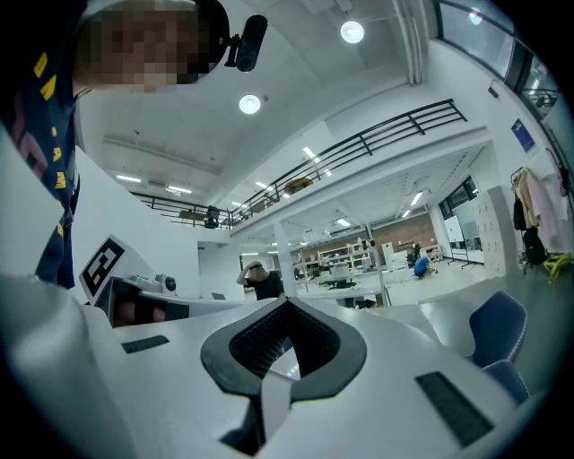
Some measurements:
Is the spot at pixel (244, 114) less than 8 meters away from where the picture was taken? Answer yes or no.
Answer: yes
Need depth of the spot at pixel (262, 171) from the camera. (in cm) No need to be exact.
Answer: approx. 604 centimeters
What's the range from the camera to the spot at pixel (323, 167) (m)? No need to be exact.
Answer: approx. 3.05 meters
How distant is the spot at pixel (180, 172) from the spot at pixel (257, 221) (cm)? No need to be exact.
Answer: approx. 478 centimeters
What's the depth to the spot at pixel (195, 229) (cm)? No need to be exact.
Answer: approx. 399 centimeters
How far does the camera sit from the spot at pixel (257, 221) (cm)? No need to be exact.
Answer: approx. 399 centimeters
